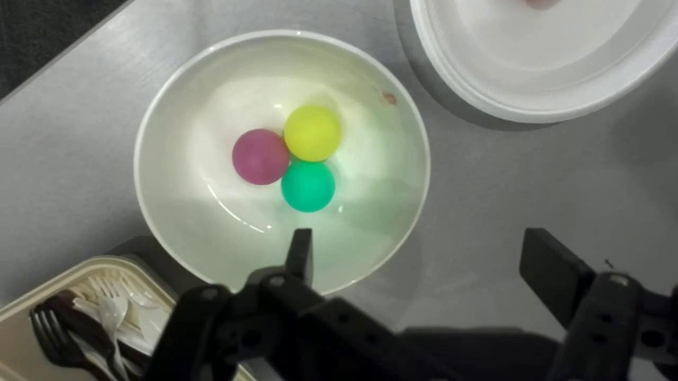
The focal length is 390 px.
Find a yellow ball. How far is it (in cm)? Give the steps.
Position in the image: (311, 134)
Edge pixels: (283, 133), (340, 133)
Span in pixels = 340 - 283 = 57 px
True span ~ 3.9 cm
Distance from the camera = focal length * true span / span in pixels = 390 * 3.9 / 57 = 26.7 cm
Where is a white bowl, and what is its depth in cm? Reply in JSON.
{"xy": [222, 220], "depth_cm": 30.4}
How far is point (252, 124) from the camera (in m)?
0.28
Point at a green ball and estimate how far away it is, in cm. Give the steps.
Position in the image: (307, 183)
Edge pixels: (281, 185), (335, 188)
Span in pixels = sqrt((335 - 281)**2 + (188 - 185)**2) = 54 px
True span ~ 3.9 cm
Distance from the camera = focal length * true span / span in pixels = 390 * 3.9 / 54 = 28.2 cm
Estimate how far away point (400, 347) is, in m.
0.08
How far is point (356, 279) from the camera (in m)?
0.28
